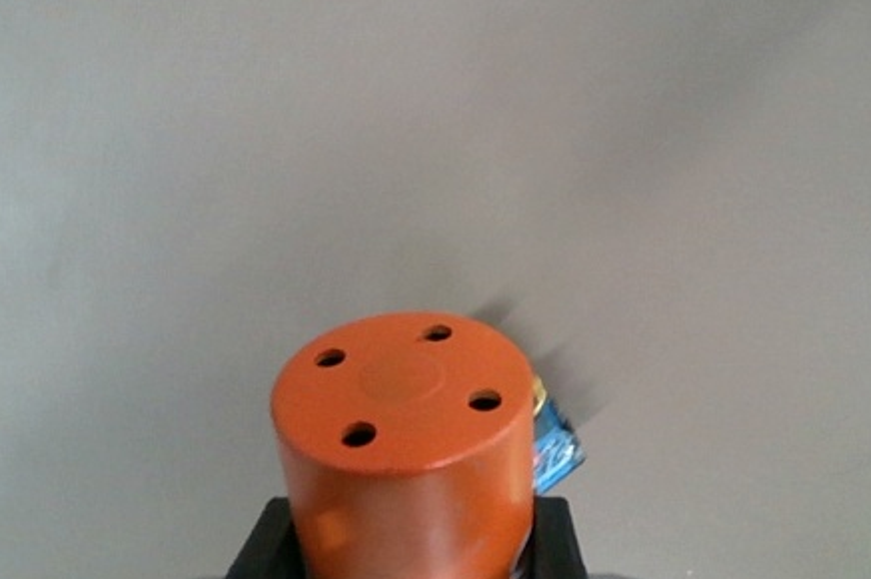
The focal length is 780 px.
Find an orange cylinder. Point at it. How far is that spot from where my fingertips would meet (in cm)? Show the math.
Where the fingertips would meet: pixel (419, 538), depth ≈ 16.4 cm
Orange cylinder: pixel (402, 412), depth ≈ 12.4 cm
Forward = object depth - fingertip depth = 12.4 - 16.4 = -4.0 cm
Right of the fingertips ≈ 0.0 cm
Down from the fingertips ≈ -3.6 cm
Total distance = √(forward² + right² + down²) = √((-4.0)² + 0.0² + (-3.6)²) = 5.4 cm
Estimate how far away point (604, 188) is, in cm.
31.6
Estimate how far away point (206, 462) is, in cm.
34.1
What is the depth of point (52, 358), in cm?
31.3
